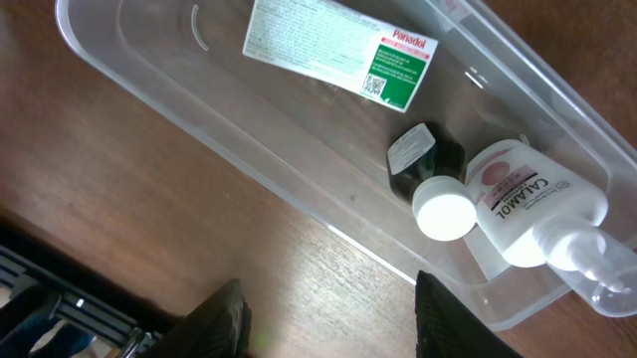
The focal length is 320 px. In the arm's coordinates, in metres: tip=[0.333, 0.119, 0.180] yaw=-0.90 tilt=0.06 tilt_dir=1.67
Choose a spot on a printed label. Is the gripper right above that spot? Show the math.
Printed label: pixel (416, 140)
Going straight down, the gripper lands at: (328, 131)
Error right in the picture ≈ 0.062 m
Error up in the picture ≈ 0.006 m (measured parallel to the ground, though from here the point appears below the landing spot)
Picture right, in the arm's axes = (cos(yaw), sin(yaw)) = (cos(-0.90), sin(-0.90)) = (0.622, -0.783)
Picture up, in the arm's axes = (-sin(yaw), cos(yaw)) = (0.783, 0.622)
Move = error right × picture right + error up × picture up = 0.062 × (0.622, -0.783) + 0.006 × (0.783, 0.622) = (0.043, -0.045) m
Target = tip + move = (0.333, 0.119) + (0.043, -0.045) = (0.376, 0.074) m
Length of the move = √(0.043² + (-0.045)²) = 0.062 m
Lined up (within 0.02 m)? 0.062 ≥ 0.02, so no
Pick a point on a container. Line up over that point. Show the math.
Container: pixel (302, 133)
Going straight down, the gripper lands at: (328, 131)
Error right in the picture ≈ -0.022 m
Error up in the picture ≈ -0.003 m
Picture right, in the arm's axes = (cos(yaw), sin(yaw)) = (cos(-0.90), sin(-0.90)) = (0.622, -0.783)
Picture up, in the arm's axes = (-sin(yaw), cos(yaw)) = (0.783, 0.622)
Move = error right × picture right + error up × picture up = -0.022 × (0.622, -0.783) + (-0.003) × (0.783, 0.622) = (-0.016, 0.015) m
Target = tip + move = (0.333, 0.119) + (-0.016, 0.015) = (0.317, 0.134) m
Length of the move = √((-0.016)² + 0.015²) = 0.022 m
Lined up to begin with (within 0.02 m)? 0.022 ≥ 0.02, so no
